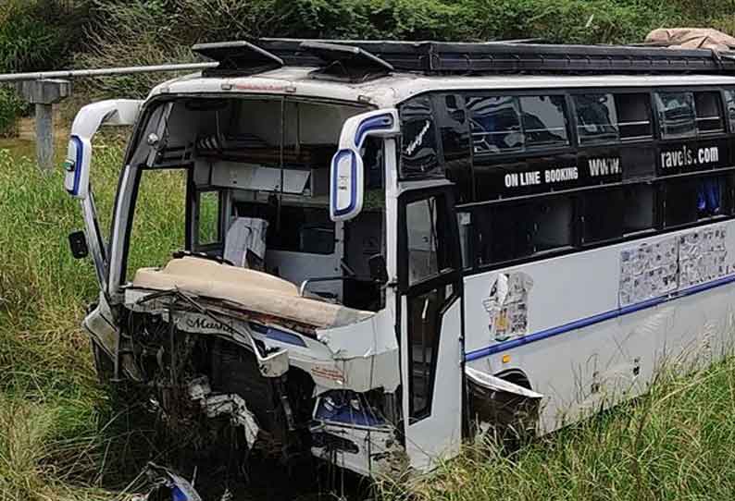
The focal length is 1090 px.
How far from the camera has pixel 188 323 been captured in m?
6.20

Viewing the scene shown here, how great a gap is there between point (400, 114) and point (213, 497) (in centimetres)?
271

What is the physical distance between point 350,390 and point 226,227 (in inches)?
83.2

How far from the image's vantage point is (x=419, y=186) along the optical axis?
601 centimetres

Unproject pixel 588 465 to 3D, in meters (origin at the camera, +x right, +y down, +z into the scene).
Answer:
(1.12, 1.09, 5.52)

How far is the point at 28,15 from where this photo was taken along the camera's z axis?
20719 mm

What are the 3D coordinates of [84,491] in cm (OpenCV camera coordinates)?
(-174, 148, 670)

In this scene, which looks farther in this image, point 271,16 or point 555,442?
point 271,16

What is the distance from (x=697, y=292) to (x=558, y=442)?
10.7 ft

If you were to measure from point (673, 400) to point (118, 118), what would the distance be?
374cm

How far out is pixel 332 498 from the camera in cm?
666

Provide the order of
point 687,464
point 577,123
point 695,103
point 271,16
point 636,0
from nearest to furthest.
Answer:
point 687,464 < point 577,123 < point 695,103 < point 271,16 < point 636,0

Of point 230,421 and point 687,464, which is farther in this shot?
point 230,421

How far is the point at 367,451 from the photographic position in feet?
19.5

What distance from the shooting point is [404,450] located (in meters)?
6.01

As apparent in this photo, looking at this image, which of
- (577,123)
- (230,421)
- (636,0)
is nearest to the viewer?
(230,421)

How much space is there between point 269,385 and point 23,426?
6.56ft

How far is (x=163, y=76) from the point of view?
16641mm

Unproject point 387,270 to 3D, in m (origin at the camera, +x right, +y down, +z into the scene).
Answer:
(0.11, 0.11, 5.82)

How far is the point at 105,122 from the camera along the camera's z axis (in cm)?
673

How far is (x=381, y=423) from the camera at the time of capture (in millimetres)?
5941

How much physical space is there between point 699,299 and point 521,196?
274 centimetres

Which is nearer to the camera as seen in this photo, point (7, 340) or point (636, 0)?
point (7, 340)
